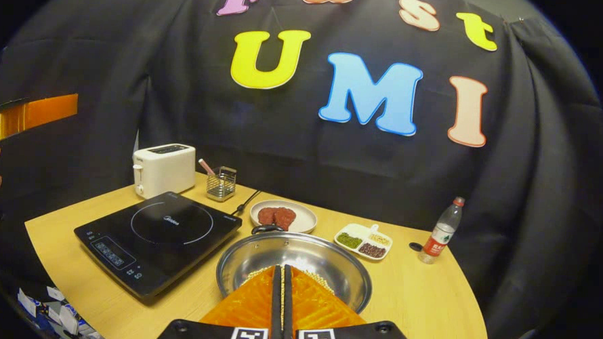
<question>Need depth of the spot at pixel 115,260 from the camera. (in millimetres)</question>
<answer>237 millimetres</answer>
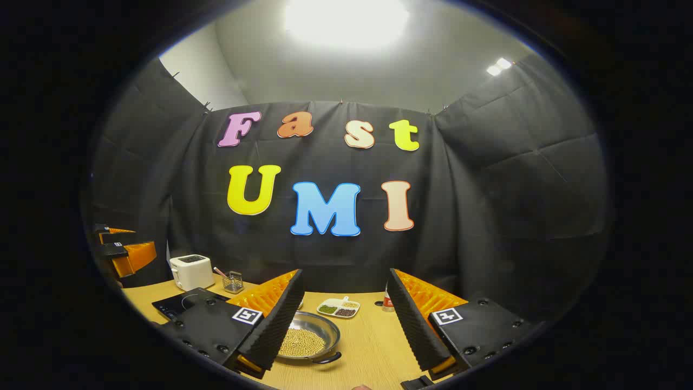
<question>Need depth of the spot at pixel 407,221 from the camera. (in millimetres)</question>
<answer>892 millimetres</answer>
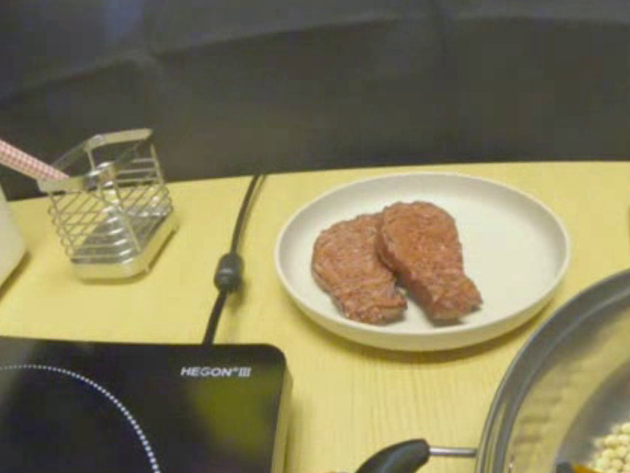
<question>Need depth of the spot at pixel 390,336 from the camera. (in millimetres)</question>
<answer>272 millimetres</answer>
